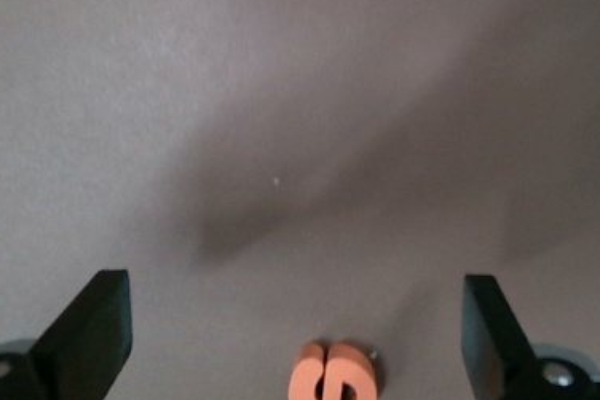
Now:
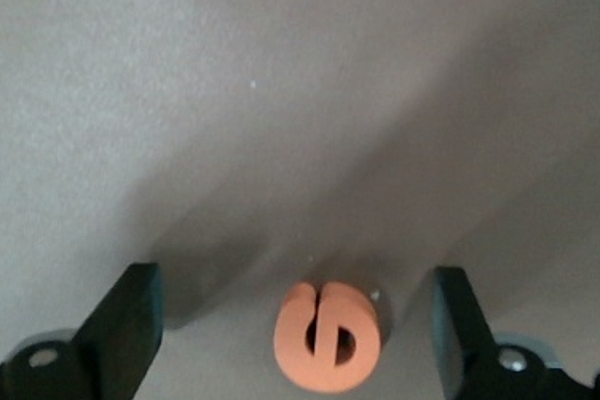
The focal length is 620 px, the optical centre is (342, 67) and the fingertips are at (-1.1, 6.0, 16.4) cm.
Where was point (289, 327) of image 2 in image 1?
[301, 383]
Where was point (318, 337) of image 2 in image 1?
[325, 390]
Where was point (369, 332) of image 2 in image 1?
[367, 386]
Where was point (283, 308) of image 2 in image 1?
[296, 366]
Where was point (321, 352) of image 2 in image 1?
out of view
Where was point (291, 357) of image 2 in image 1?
out of view
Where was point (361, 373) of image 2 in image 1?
out of view
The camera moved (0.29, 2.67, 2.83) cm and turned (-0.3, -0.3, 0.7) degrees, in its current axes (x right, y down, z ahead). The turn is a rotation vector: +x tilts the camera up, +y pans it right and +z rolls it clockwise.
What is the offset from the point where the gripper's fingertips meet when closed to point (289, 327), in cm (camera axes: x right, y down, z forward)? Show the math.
Same point in image 1: (301, 383)
Lens distortion: small
With the camera's turn undone = (301, 383) rotated by (0.3, 0.3, -0.7) degrees = (308, 379)
Disparity in y = 379 - 327 = 52 px
Pixels from centre = 379 - 67 = 312 px
Depth = (focal length × move down - pixels from centre × move ahead) / disparity = (620 × 2.67 - 312 × 2.83) / 52 = (1655.4 - 882.96) / 52 = 772.44 / 52 = 14.9 cm
Right of the camera = (x - centre x) × depth / focal length = (289 - 342) × 14.9 / 620 = -1.3 cm
Down from the camera = (y - centre y) × depth / focal length = (327 - 67) × 14.9 / 620 = 6.2 cm
Offset = (right, down, depth) - fingertips = (-1.3, 6.2, 14.9) - (-1.1, 6.0, 16.4) = (-0.2, 0.2, -1.5) cm
Between the fingers? yes
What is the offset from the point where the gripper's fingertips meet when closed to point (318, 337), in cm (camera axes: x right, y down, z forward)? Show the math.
Same point in image 1: (325, 390)
Lens distortion: small
With the camera's turn undone = (325, 390) rotated by (0.3, 0.3, -0.7) degrees = (332, 386)
Disparity in y = 386 - 337 = 49 px
Pixels from centre = 386 - 67 = 319 px
Depth = (focal length × move down - pixels from centre × move ahead) / disparity = (620 × 2.67 - 319 × 2.83) / 49 = (1655.4 - 902.77) / 49 = 752.63 / 49 = 15.4 cm
Right of the camera = (x - centre x) × depth / focal length = (318 - 342) × 15.4 / 620 = -0.6 cm
Down from the camera = (y - centre y) × depth / focal length = (337 - 67) × 15.4 / 620 = 6.7 cm
Offset = (right, down, depth) - fingertips = (-0.6, 6.7, 15.4) - (-1.1, 6.0, 16.4) = (0.5, 0.7, -1.0) cm
Between the fingers? yes
